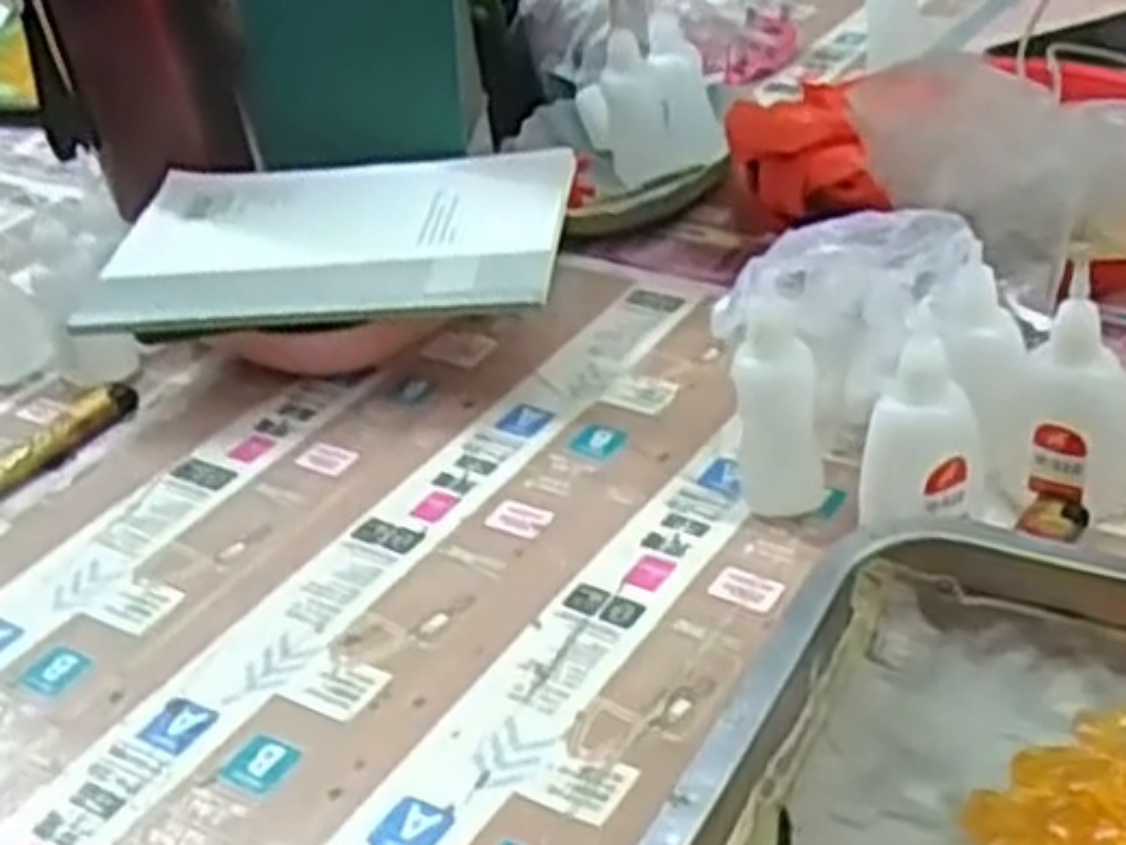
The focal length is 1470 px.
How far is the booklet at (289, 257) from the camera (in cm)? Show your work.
Edges: (109, 260), (563, 232)
Real size ≈ 20.2 cm
Size in pixels = √((563 - 109)² + (260 - 232)²) = 455 px
Distance from the camera = focal length · real size / size in pixels = 1470 · 20.2 / 455 = 65.3 cm
